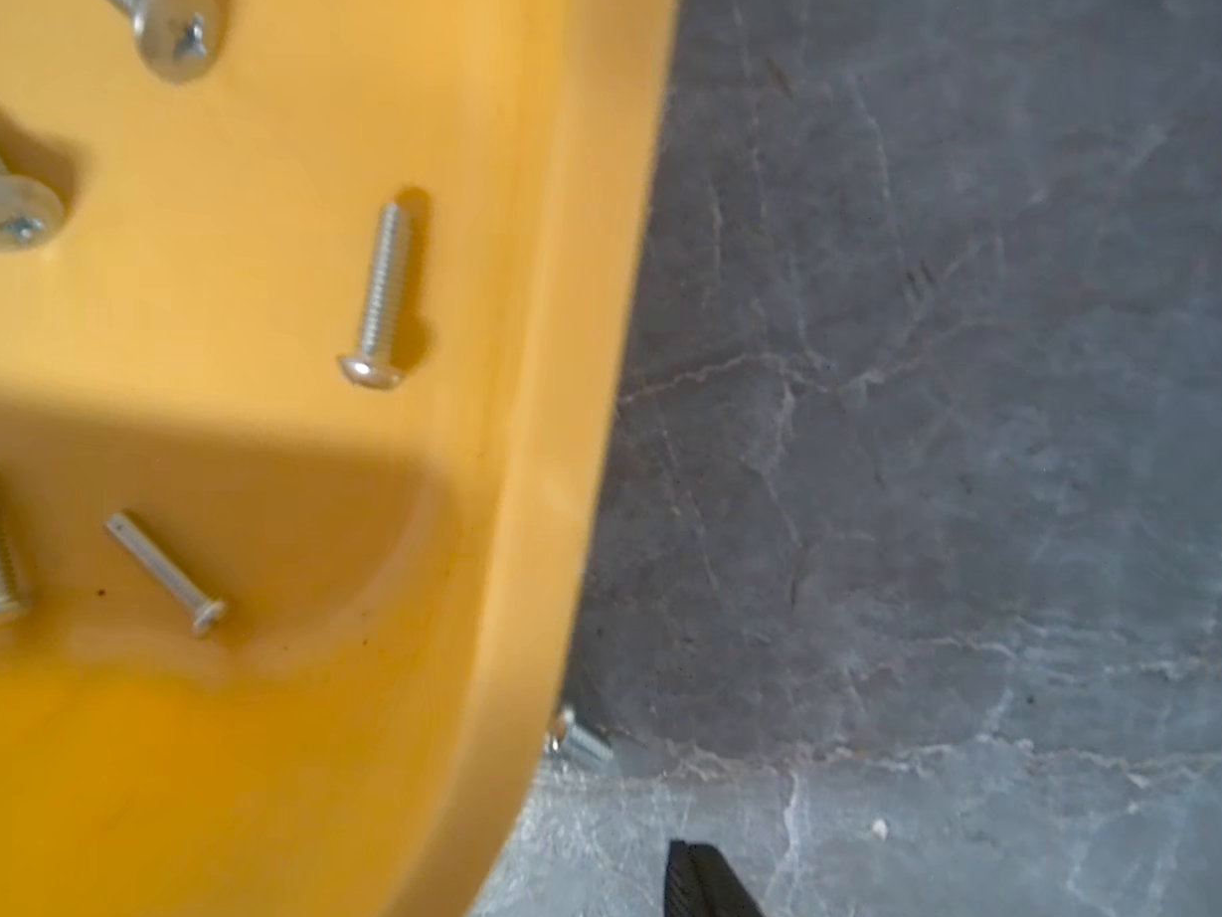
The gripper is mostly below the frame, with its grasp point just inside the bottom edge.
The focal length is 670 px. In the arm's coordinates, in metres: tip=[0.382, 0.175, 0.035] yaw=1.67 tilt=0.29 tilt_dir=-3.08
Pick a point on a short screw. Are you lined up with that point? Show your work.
Short screw: pixel (125, 530)
Where the gripper would land: (541, 805)
Gap right in the image ≈ -0.067 m
Gap up in the image ≈ 0.047 m
Image right, in the arm's axes = (cos(yaw), sin(yaw)) = (cos(1.67), sin(1.67)) = (-0.099, 0.995)
Image up, in the arm's axes = (-sin(yaw), cos(yaw)) = (-0.995, -0.099)
Move = gap right × image right + gap up × image up = -0.067 × (-0.099, 0.995) + 0.047 × (-0.995, -0.099) = (-0.040, -0.071) m
New position = tip + move = (0.382, 0.175) + (-0.040, -0.071) = (0.342, 0.104) m
Length of the move = √((-0.040)² + (-0.071)²) = 0.081 m
Lined up (within 0.02 m)? 0.081 ≥ 0.02, so no
